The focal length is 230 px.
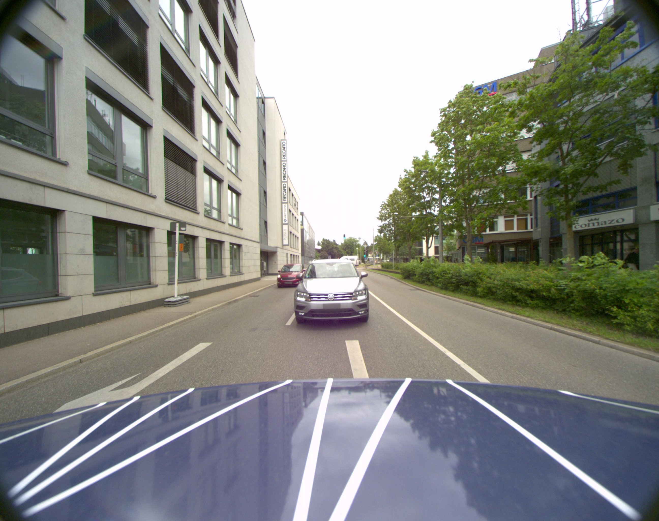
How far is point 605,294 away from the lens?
4.57 meters

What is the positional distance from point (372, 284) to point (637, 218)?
45.4ft

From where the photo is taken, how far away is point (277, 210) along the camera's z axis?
27.1 m

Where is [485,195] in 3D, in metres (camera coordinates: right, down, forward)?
(12.31, -5.40, 18.43)

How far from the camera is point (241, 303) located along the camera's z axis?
10.1 m

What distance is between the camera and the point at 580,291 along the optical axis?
5.12 m

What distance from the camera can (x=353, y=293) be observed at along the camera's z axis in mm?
5282

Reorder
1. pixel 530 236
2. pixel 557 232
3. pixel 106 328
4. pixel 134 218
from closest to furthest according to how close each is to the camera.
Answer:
pixel 106 328, pixel 134 218, pixel 557 232, pixel 530 236

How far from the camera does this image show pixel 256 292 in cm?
1314

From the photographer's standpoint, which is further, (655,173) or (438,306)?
(655,173)

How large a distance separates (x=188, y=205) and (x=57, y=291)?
599 centimetres

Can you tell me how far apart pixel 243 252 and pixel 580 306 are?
16.1 m

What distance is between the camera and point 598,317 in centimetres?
496

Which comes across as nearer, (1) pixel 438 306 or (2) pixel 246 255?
(1) pixel 438 306

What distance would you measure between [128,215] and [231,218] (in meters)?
7.86

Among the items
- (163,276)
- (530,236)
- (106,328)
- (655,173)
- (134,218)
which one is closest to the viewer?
(106,328)

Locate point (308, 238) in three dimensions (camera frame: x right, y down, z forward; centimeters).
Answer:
(-603, -654, 6170)

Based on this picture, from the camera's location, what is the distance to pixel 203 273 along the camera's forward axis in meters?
11.0

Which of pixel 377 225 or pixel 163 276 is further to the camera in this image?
pixel 377 225

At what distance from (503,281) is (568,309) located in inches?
75.2

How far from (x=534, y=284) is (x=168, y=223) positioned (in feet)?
40.0

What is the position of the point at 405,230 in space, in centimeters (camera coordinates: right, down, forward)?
(1098, -477, 3378)

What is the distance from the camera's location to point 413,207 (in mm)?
26724
